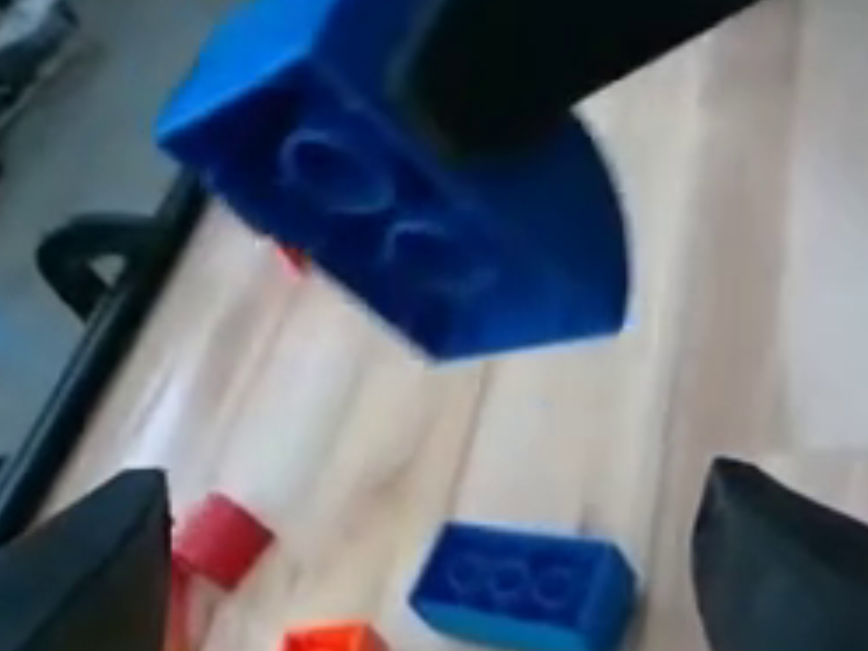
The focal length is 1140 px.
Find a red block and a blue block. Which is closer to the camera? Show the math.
Red block: at (222, 540), depth ≈ 45.3 cm
Blue block: at (526, 593), depth ≈ 34.7 cm
Comparison: 34.7 < 45.3
Answer: blue block
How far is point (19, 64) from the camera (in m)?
4.590
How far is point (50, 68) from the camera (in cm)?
464.3
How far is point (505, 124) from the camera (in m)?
0.111
